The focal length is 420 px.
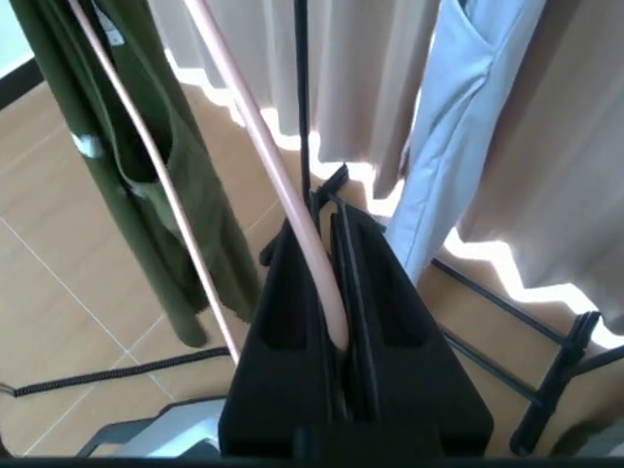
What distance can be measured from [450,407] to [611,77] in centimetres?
76.5

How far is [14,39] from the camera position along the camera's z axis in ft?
4.970

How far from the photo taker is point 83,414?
987mm

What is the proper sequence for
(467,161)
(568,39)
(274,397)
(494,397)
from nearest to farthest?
1. (274,397)
2. (467,161)
3. (568,39)
4. (494,397)

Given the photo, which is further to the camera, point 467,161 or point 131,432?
point 131,432

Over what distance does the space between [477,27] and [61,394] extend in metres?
1.155

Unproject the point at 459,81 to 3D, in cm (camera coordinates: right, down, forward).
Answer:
(11.5, -11.9, 33.3)

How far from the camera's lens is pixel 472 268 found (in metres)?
1.071

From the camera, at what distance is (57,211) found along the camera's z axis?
125.4 centimetres

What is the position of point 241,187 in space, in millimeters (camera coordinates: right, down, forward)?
(-214, -139, 1277)

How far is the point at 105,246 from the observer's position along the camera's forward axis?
3.910ft

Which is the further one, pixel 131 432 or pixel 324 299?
pixel 131 432

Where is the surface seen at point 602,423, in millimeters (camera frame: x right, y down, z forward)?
(606, 395, 892)

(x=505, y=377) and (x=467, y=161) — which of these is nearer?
(x=467, y=161)

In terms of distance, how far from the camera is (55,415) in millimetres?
990

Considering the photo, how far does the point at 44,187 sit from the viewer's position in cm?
129.6

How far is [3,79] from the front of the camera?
1486 millimetres

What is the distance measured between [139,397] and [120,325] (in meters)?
0.196

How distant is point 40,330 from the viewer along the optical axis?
108.0cm

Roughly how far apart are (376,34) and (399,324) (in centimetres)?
83.5

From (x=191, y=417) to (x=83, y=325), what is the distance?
0.537 m

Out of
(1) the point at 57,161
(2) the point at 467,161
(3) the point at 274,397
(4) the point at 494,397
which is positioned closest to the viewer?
(3) the point at 274,397

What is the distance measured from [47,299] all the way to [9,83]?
35.12 inches
